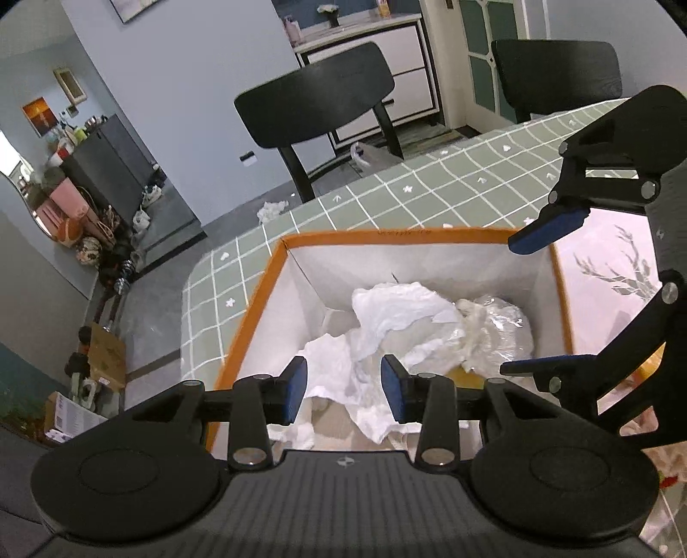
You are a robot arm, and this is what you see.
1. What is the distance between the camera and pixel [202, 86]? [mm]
1267 mm
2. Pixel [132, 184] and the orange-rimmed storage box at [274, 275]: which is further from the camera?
Pixel [132, 184]
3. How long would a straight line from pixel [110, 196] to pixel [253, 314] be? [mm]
2701 mm
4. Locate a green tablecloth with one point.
[430, 193]
